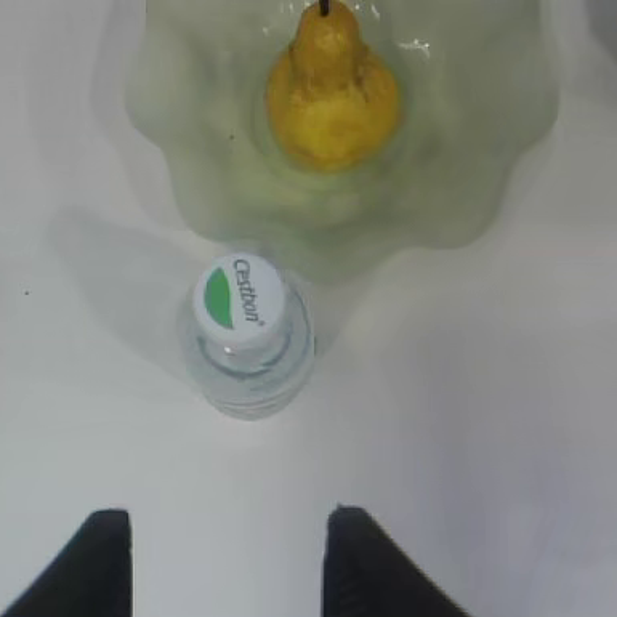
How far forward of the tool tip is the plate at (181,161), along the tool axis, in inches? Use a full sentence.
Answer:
The forward distance from the fingertips along the tool axis to the plate at (181,161) is 13.3 inches.
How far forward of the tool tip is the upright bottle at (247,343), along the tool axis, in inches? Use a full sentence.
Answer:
The forward distance from the fingertips along the tool axis to the upright bottle at (247,343) is 5.7 inches.
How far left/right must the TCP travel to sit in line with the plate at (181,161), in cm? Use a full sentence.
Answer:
To line the gripper up with the plate at (181,161), it needs to move 2.1 centimeters to the left.
